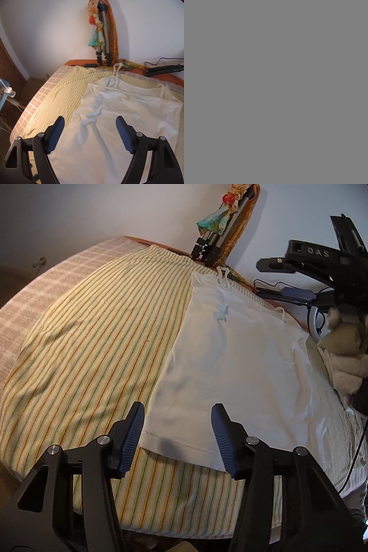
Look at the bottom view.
The striped bedcover at pixel (96, 342) is at a depth of 7.0 in.
Pixel (270, 245) lies at roughly 16.1 in from the camera.
The actual distance between the striped bedcover at pixel (96, 342) and pixel (275, 464) is close to 7.6 in.
Looking at pixel (285, 408) and pixel (272, 432), what sits nearer the lens is pixel (272, 432).
The distance between the lens and pixel (142, 231) is 17.4 in.
